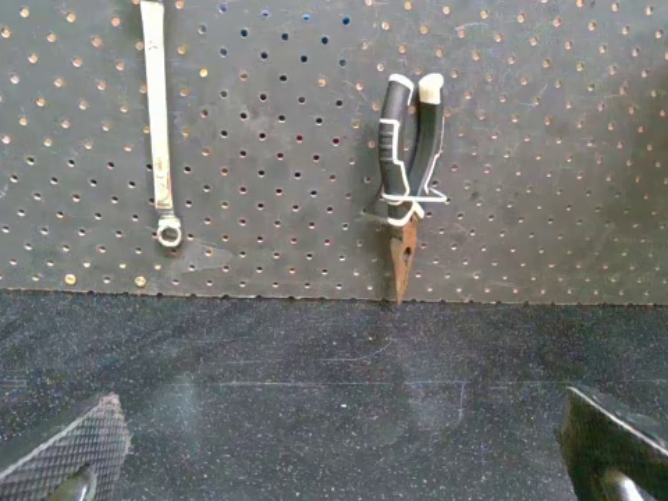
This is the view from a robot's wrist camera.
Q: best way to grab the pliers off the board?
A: Grip them around the dark padded handles and keep clear of the pointed rusty jaws.
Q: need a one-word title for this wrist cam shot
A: Pegboard
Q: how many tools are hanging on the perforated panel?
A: There are two tools hanging on it.
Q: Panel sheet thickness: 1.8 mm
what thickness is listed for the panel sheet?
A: The panel sheet is listed as 1.8 mm thick.
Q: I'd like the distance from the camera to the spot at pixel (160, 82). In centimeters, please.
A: 29
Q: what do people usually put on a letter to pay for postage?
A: A stamp
